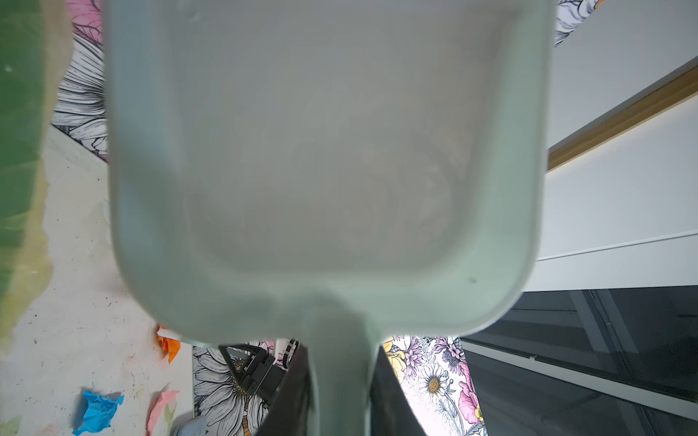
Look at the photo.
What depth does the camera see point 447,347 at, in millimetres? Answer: Seen from the camera, point 447,347 lies at a depth of 972 mm.
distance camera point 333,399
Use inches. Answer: The camera is separated from point 333,399 by 3.0 in.
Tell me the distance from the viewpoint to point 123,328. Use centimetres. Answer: The depth of point 123,328 is 47.8 cm.
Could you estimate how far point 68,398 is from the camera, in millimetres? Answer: From the lens, point 68,398 is about 355 mm away.
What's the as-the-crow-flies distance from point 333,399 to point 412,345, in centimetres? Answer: Point 412,345 lies at a distance from point 333,399 of about 101.9 cm.
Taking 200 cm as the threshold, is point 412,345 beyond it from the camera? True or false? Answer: false
